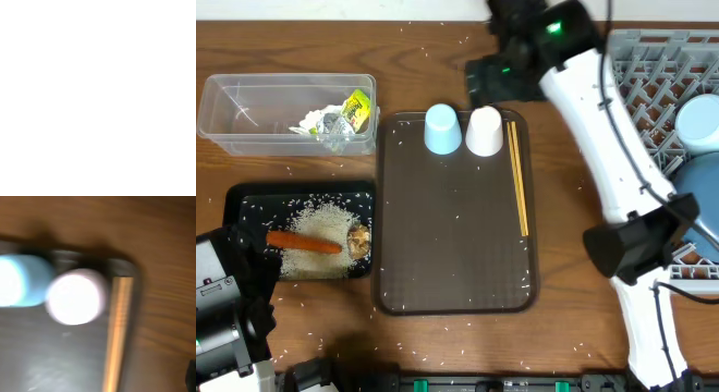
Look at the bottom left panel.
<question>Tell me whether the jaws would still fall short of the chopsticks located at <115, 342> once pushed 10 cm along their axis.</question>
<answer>yes</answer>
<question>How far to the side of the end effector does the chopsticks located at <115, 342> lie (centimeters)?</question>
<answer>right by 4.4</answer>
